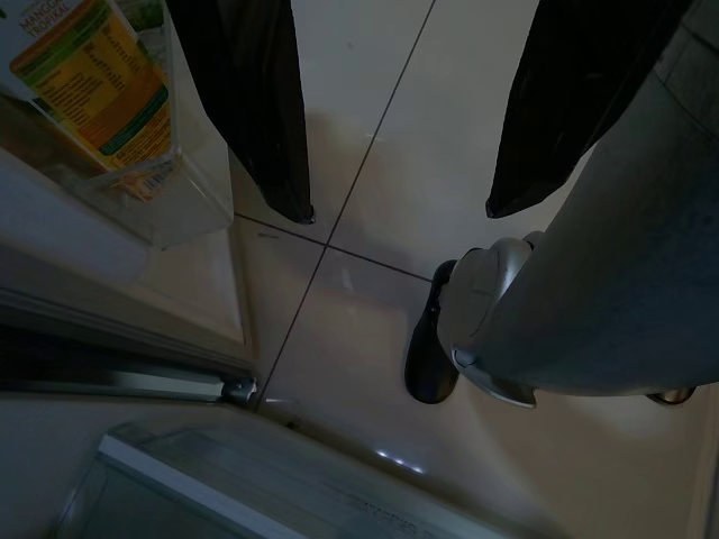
closer to viewer the mango juice carton at [97, 80] vs pixel [328, 328]: mango juice carton at [97, 80]
viewer distance to pixel [340, 219] (inches): 24.4
pixel [328, 328]–the mango juice carton at [97, 80] distance (inches): 16.3
range pixel [71, 189] to pixel [455, 235] (inches): 18.6
